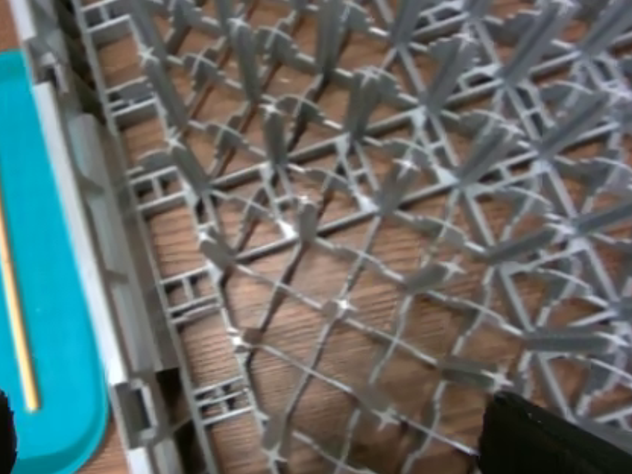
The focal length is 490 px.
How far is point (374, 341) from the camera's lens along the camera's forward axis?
0.313m

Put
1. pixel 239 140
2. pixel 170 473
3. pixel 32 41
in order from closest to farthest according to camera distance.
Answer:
pixel 170 473
pixel 32 41
pixel 239 140

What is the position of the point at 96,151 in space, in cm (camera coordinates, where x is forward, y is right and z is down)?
(27.5, -12.9, -5.1)

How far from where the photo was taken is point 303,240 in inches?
12.34

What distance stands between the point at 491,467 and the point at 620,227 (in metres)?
0.275

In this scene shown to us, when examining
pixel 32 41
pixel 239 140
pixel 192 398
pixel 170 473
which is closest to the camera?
pixel 170 473

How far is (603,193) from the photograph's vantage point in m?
0.331

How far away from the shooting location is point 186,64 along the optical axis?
32.5 centimetres

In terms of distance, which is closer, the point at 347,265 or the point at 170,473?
the point at 170,473

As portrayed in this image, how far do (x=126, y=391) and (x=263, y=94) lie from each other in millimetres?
206

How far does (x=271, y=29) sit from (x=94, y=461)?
30.1 cm

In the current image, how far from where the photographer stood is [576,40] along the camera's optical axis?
1.143 ft

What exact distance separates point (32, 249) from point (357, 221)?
8.80 inches

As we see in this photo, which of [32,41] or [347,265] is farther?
[347,265]

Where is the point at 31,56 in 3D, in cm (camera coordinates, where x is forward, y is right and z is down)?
(24.5, -15.2, -9.7)

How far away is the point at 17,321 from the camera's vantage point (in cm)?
30.6

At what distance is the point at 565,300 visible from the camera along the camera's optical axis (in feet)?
1.041

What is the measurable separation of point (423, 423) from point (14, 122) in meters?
0.348

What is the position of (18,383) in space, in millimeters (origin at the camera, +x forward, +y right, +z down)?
(301, -197, 98)

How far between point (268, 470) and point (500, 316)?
0.166 meters

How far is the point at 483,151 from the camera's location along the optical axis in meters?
0.270

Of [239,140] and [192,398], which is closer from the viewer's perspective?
[192,398]

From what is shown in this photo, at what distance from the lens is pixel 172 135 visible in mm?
325
